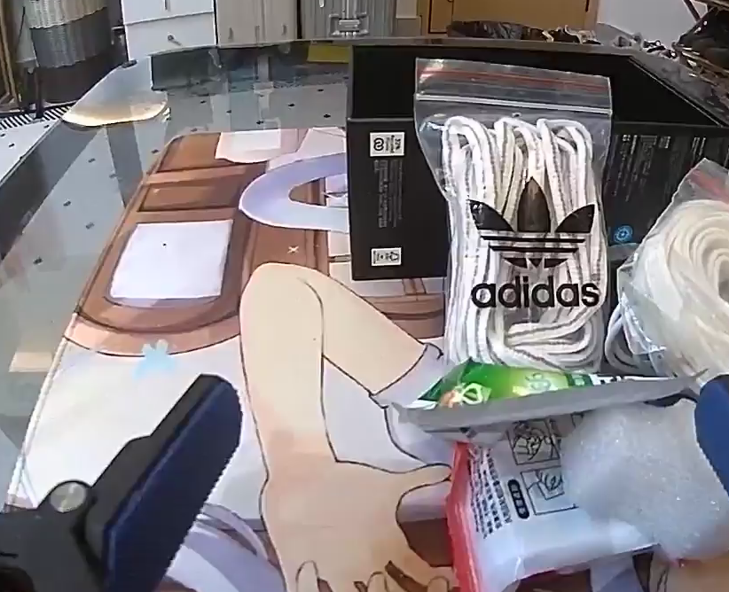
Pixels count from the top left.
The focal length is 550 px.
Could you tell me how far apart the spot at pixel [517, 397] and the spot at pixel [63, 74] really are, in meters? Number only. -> 2.111
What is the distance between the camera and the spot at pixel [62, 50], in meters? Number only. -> 1.629
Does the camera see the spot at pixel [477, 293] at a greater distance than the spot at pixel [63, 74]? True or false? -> false
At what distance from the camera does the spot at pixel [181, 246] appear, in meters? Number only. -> 0.261
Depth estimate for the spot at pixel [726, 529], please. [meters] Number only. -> 0.101
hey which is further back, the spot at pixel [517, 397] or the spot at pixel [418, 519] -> spot at pixel [418, 519]
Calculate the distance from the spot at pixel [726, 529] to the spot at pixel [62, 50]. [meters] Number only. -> 2.152
